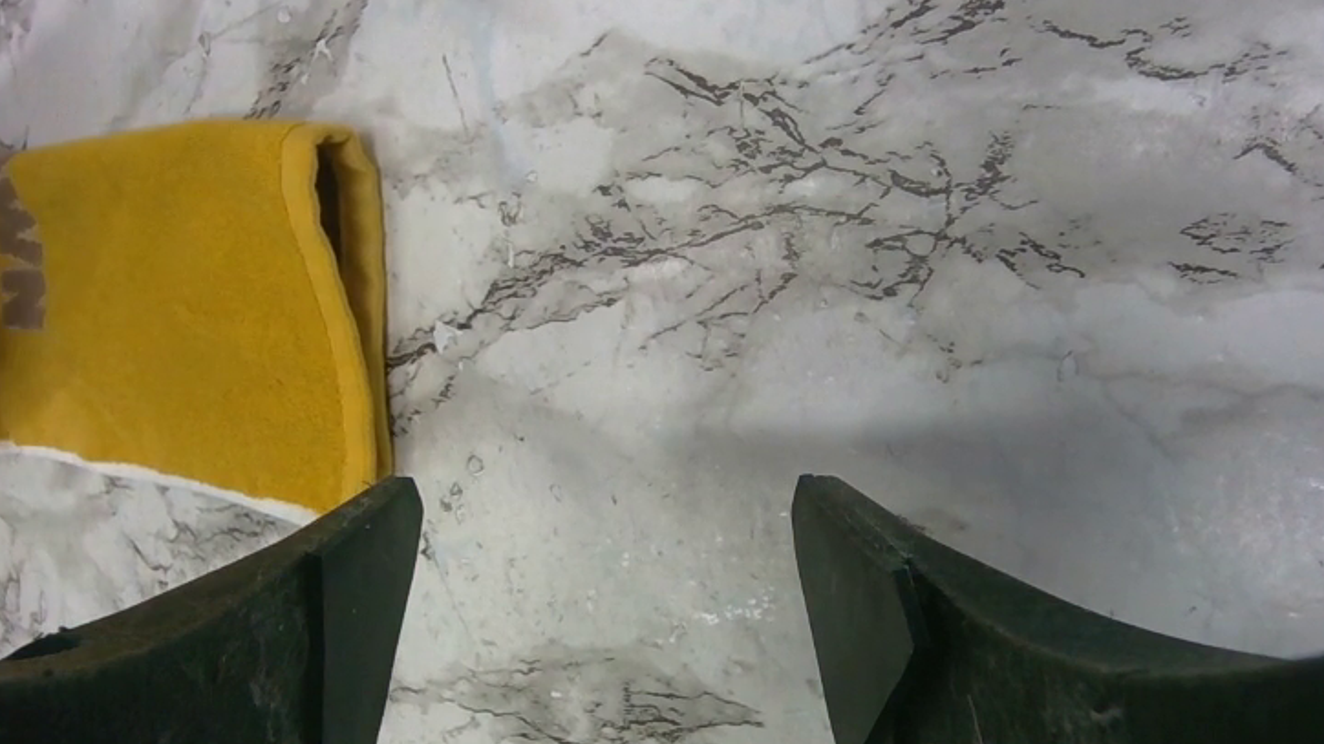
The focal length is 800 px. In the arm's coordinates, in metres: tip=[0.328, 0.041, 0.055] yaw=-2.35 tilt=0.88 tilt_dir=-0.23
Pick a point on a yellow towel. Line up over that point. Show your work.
Yellow towel: pixel (145, 328)
Spot straight below the gripper: (709, 448)
Gap right in the image ≈ -0.208 m
Gap up in the image ≈ 0.021 m
Image right, in the arm's axes = (cos(yaw), sin(yaw)) = (cos(-2.35), sin(-2.35)) = (-0.703, -0.711)
Image up, in the arm's axes = (-sin(yaw), cos(yaw)) = (0.711, -0.703)
Move = gap right × image right + gap up × image up = -0.208 × (-0.703, -0.711) + 0.021 × (0.711, -0.703) = (0.161, 0.133) m
New position = tip + move = (0.328, 0.041) + (0.161, 0.133) = (0.489, 0.174) m
Length of the move = √(0.161² + 0.133²) = 0.209 m
Already lined up (within 0.02 m)? 0.209 ≥ 0.02, so no
